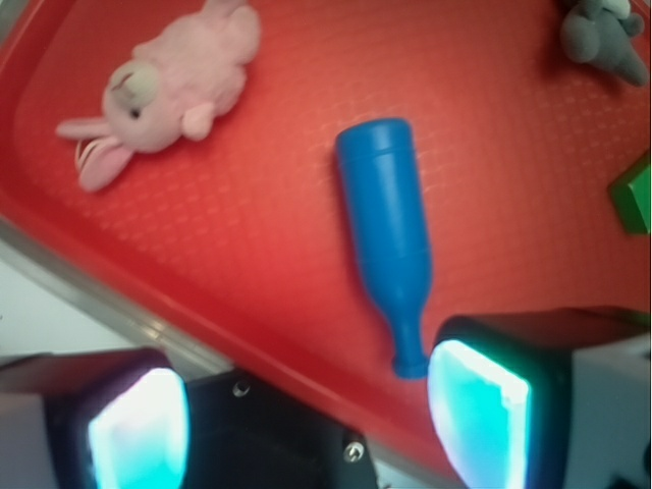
What distance is the spot at (220,312) from the camera at? In inches, please. Tell me briefly.

The spot at (220,312) has a depth from the camera of 6.4 inches.

At what distance from the camera does the spot at (150,295) appear? In inches, please. Tell me briefly.

The range from the camera to the spot at (150,295) is 6.2 inches.

Let me know the depth of the spot at (371,310). In inches, please. Tell me briefly.

The spot at (371,310) is at a depth of 6.6 inches.

